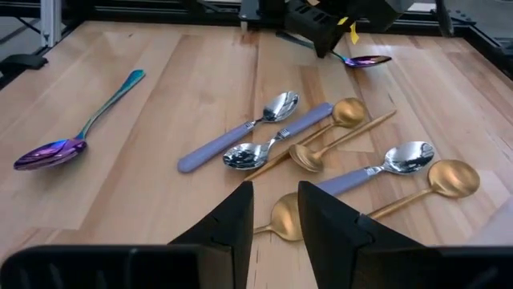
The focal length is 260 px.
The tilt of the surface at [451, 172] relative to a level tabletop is 23 degrees.
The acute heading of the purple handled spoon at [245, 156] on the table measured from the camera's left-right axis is 39 degrees.
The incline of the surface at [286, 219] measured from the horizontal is 32 degrees.
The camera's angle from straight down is 43 degrees.
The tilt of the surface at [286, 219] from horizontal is 32 degrees.
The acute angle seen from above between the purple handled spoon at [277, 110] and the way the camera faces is 45 degrees.
